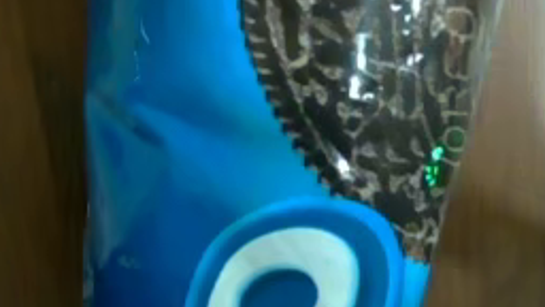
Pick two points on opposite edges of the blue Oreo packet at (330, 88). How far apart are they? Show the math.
True size ≈ 3.4 cm
Edges: (87, 77), (476, 96)
Size in the image = √((476 - 87)² + (96 - 77)²) = 389 px
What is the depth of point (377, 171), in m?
0.057
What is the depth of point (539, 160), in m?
0.100
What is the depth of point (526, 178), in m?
0.101
